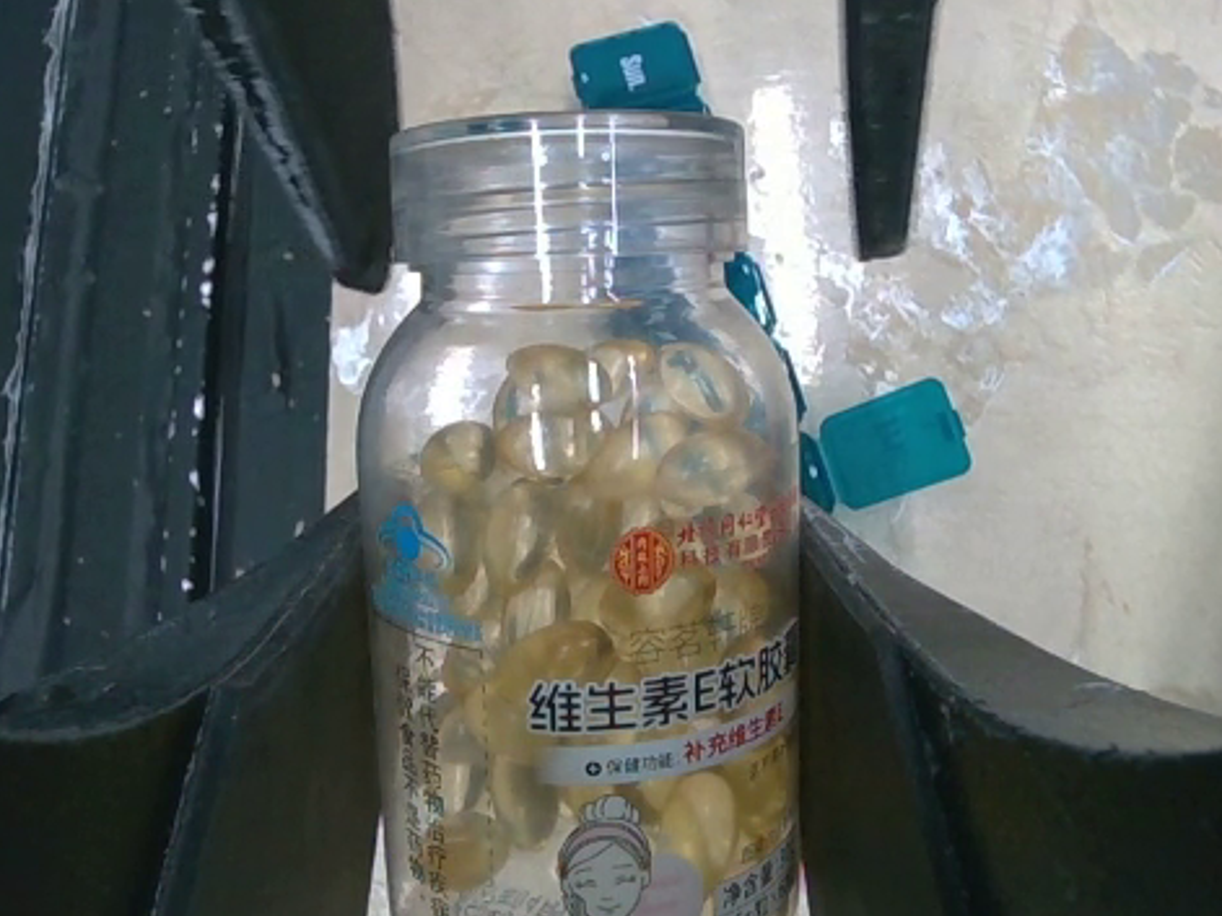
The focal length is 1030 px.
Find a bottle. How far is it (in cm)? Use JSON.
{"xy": [582, 424], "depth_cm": 10.0}
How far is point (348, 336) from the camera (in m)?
0.34
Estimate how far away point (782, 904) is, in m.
0.11
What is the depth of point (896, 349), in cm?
32.9
